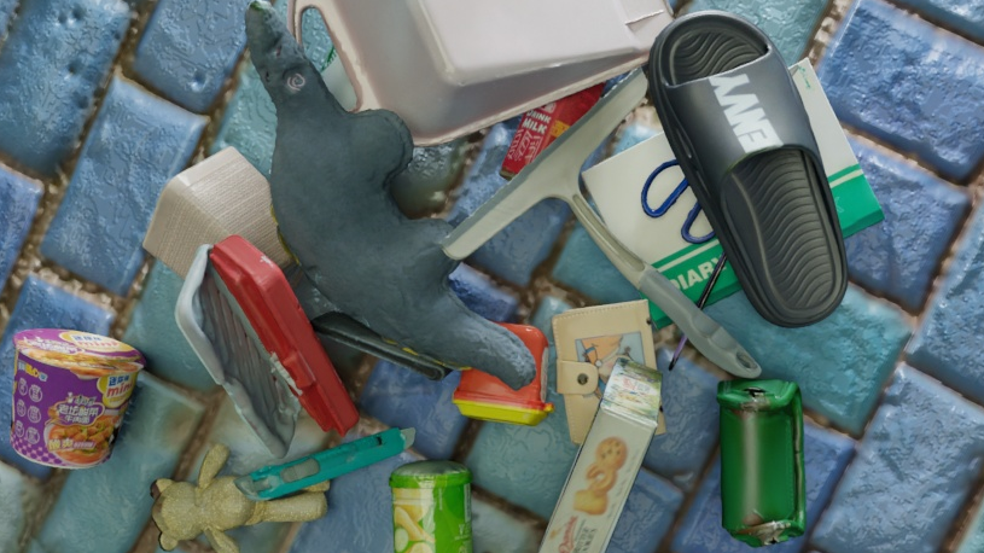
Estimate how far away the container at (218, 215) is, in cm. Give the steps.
Endpoints: (143, 247), (286, 248)
True size ≈ 12.1 cm
Apparent size = √((286 - 143)² + (248 - 247)²) = 143 px
Focal length ≈ 1110 px
Distance from the camera = focal length · true size / apparent size = 1110 · 12.1 / 143 = 93.9 cm
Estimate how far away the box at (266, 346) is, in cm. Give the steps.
Endpoints: (228, 236), (343, 436)
True size ≈ 18.4 cm
Apparent size = √((343 - 228)² + (436 - 236)²) = 231 px
Distance from the camera = focal length · true size / apparent size = 1110 · 18.4 / 231 = 88.4 cm
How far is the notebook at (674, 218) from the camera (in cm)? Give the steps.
Endpoints: (620, 242), (844, 131)
True size ≈ 20.9 cm
Apparent size = √((844 - 620)² + (242 - 131)²) = 250 px
Distance from the camera = focal length · true size / apparent size = 1110 · 20.9 / 250 = 92.8 cm
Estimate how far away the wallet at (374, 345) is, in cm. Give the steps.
Endpoints: (315, 317), (451, 372)
True size ≈ 12.2 cm
Apparent size = √((451 - 315)² + (372 - 317)²) = 147 px
Distance from the camera = focal length · true size / apparent size = 1110 · 12.2 / 147 = 92.1 cm
